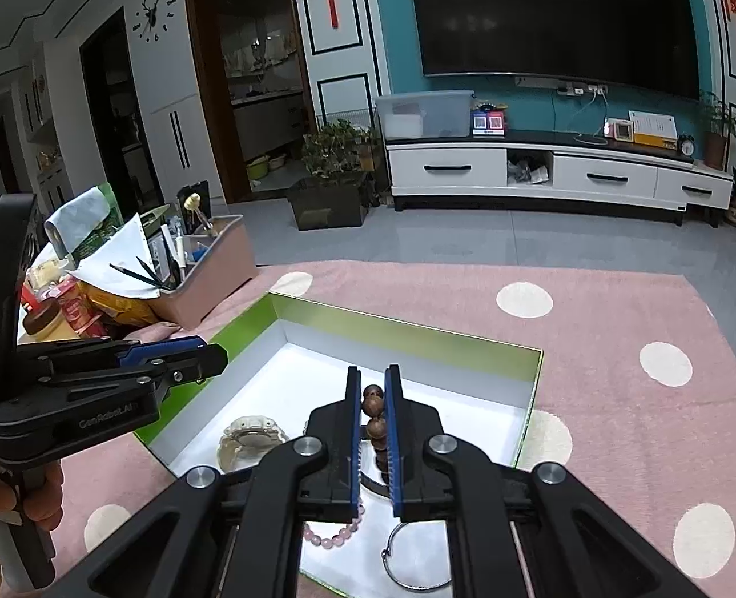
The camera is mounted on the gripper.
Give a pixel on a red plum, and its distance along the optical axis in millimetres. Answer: red plum not visible
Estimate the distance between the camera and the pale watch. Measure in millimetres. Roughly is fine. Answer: 269 millimeters
